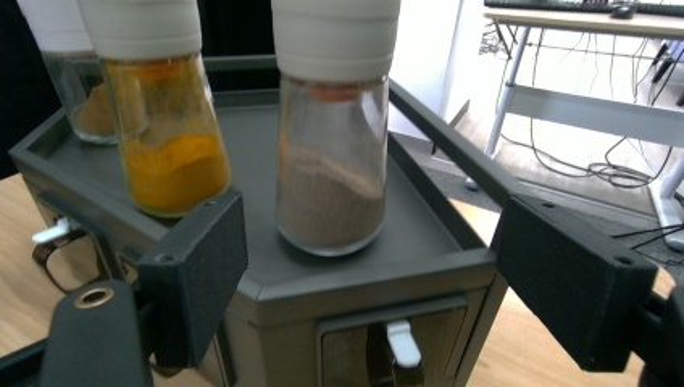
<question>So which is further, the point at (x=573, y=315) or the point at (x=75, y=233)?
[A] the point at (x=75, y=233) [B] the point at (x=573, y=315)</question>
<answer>A</answer>
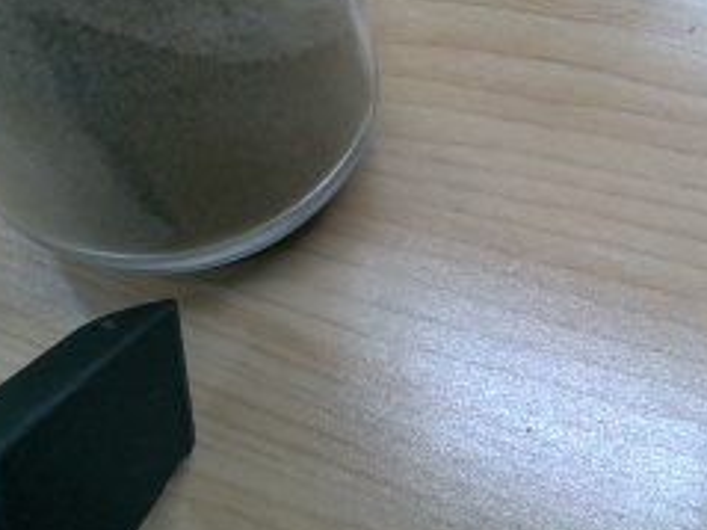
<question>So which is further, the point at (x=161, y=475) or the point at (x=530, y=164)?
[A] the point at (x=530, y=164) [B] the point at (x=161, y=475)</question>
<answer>A</answer>
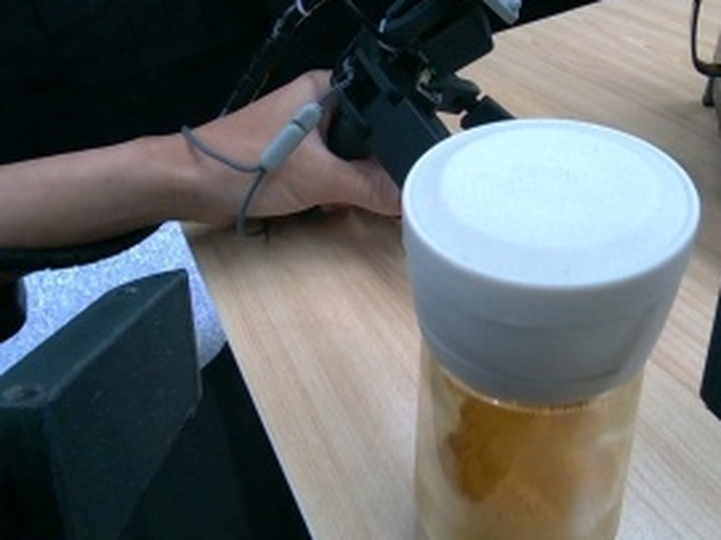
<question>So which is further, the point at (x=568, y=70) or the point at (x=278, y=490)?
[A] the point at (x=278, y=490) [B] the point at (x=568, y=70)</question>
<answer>B</answer>
